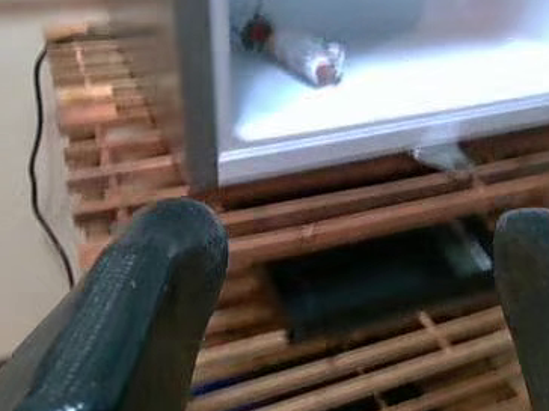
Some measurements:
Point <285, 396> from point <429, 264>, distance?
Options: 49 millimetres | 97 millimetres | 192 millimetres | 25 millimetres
192 millimetres
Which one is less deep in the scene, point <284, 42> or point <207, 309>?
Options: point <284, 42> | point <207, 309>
point <207, 309>
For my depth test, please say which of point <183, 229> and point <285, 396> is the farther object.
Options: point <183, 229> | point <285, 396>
point <285, 396>
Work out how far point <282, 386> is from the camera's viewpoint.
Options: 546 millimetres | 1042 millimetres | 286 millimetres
546 millimetres
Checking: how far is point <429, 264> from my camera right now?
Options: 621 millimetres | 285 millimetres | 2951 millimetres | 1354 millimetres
621 millimetres
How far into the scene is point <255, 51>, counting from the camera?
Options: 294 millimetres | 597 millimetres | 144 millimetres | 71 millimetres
597 millimetres
